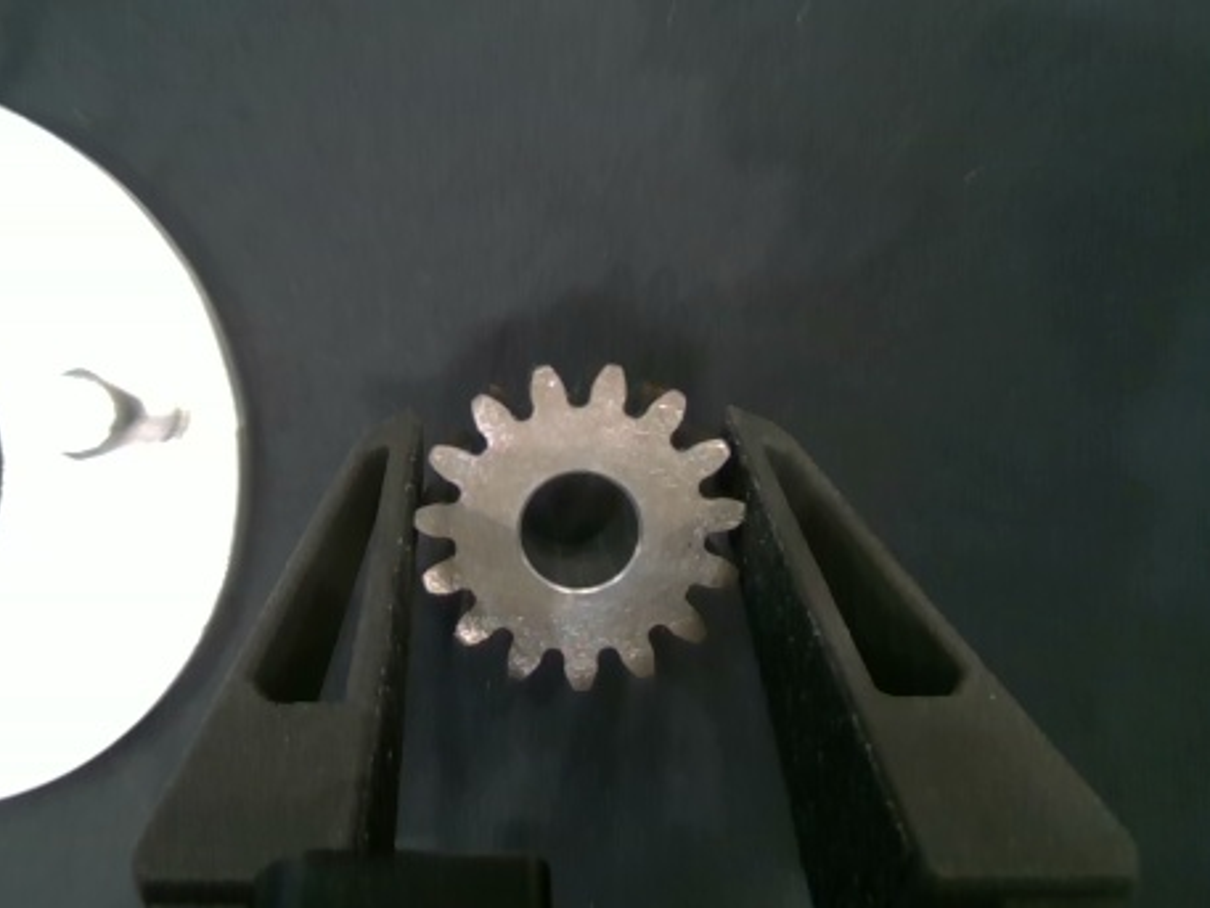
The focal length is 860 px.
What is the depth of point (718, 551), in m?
0.112
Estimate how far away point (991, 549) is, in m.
0.154
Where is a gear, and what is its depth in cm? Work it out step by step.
Position in the image: (578, 618)
Edges: (554, 649), (613, 366)
Span in the image = √((613 − 554)² + (649 − 366)²) = 289 px
Real span ≈ 3.6 cm
Depth = focal length × real span / span in the image = 860 × 3.6 / 289 = 10.7 cm
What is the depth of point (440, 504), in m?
0.110
